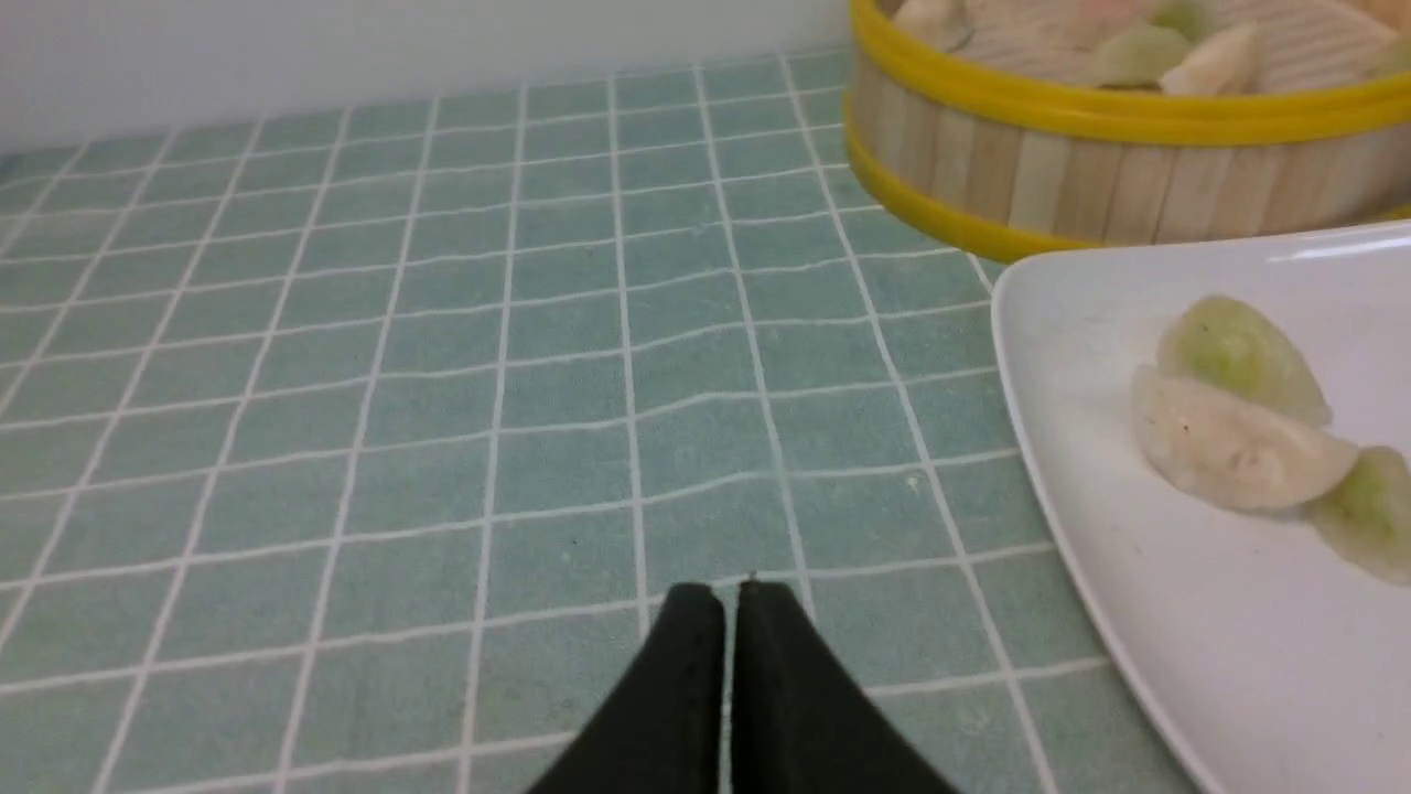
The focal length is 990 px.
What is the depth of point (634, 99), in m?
0.524
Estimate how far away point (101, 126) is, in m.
0.522
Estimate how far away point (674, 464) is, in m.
0.323
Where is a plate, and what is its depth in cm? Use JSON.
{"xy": [1257, 635], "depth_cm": 26.1}
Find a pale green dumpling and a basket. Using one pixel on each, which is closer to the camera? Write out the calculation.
Pale green dumpling: pixel (1227, 349), depth ≈ 30.9 cm
Basket: pixel (1026, 163), depth ≈ 36.9 cm
Compare the depths: 30.9 < 36.9
Closer to the camera: pale green dumpling
